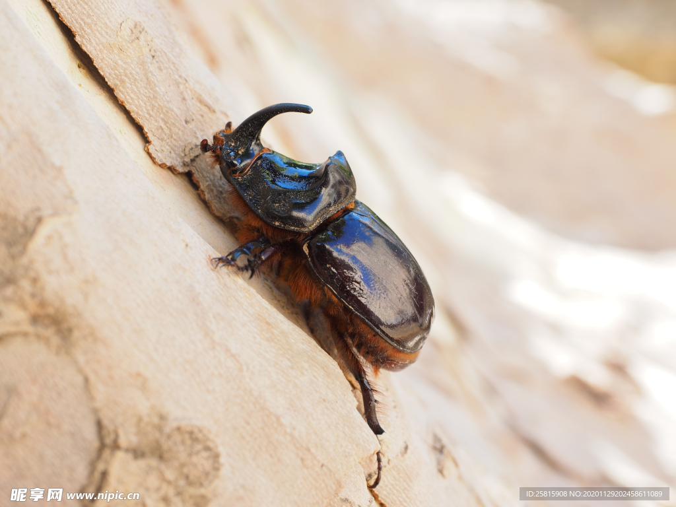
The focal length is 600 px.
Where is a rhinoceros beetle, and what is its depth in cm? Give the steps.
Pixel: (327, 252)
Endpoints: (230, 125), (408, 363)
Size in pixels = √((408 - 230)² + (363 - 125)²) = 297 px
Real size ≈ 3.5 cm
Depth = focal length · real size / size in pixels = 600 · 3.5 / 297 = 7.1 cm
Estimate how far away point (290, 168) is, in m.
0.07
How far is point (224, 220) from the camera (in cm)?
7.3
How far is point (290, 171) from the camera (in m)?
0.07
